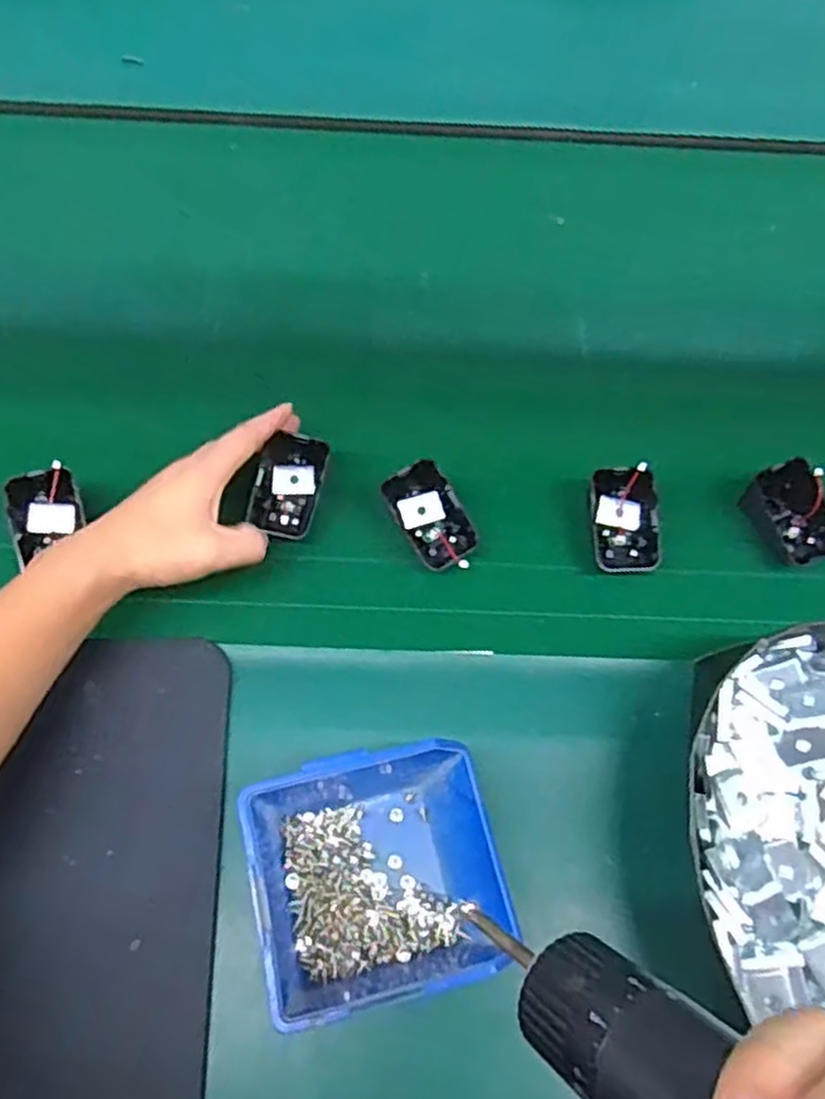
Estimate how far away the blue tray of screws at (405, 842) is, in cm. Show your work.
Edge pixels: (254, 917), (495, 850)
Real span ≈ 13.1 cm
Span in the image = √((495 - 254)² + (917 - 850)²) = 250 px
Focal length ≈ 760 px
Depth = focal length · real span / span in the image = 760 · 13.1 / 250 = 39.8 cm
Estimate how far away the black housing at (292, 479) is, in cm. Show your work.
Edge pixels: (298, 434), (273, 539)
Real span ≈ 7.2 cm
Span in the image = √((298 - 273)² + (539 - 434)²) = 108 px
Depth = focal length · real span / span in the image = 760 · 7.2 / 108 = 50.7 cm
